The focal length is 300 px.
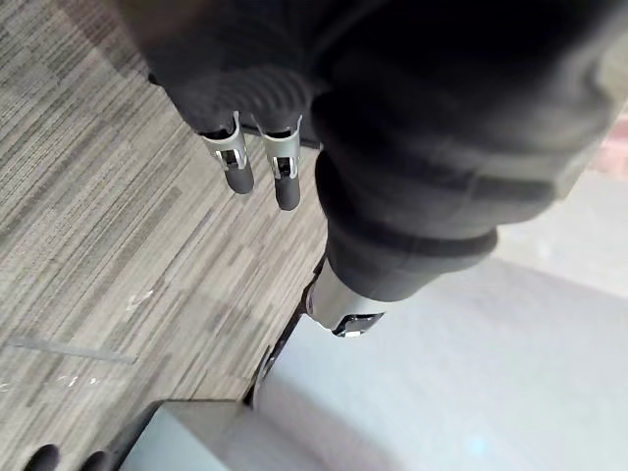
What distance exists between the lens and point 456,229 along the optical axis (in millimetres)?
66

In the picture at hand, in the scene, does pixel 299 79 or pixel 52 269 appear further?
pixel 52 269

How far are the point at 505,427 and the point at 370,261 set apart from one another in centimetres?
135.7

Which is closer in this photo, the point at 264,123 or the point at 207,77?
the point at 207,77

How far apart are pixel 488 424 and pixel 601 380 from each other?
0.434 m

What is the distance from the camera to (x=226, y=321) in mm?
1077

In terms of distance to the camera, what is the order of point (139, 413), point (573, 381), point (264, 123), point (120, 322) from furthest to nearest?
point (573, 381)
point (139, 413)
point (120, 322)
point (264, 123)

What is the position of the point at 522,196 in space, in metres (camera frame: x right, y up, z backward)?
(0.041, 0.010, -0.061)

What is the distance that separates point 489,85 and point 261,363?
4.820 feet

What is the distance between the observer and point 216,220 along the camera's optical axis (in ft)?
2.937

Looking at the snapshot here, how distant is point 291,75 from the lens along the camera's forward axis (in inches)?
2.87

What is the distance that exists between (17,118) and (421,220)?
2.273ft

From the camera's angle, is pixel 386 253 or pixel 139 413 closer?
pixel 386 253

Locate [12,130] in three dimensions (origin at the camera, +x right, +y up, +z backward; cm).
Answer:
(-50.5, 18.9, -47.7)

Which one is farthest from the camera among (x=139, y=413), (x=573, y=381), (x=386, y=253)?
(x=573, y=381)

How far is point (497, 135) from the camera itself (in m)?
0.053

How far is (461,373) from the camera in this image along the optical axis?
119.5cm

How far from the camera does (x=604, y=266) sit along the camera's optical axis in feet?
3.493

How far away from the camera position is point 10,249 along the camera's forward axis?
1.718 ft

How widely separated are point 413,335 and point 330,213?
53.47 inches

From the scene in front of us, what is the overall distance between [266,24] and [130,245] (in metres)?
0.781

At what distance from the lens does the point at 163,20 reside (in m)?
0.069

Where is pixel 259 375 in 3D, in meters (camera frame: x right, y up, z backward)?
(-0.290, -0.598, -1.380)
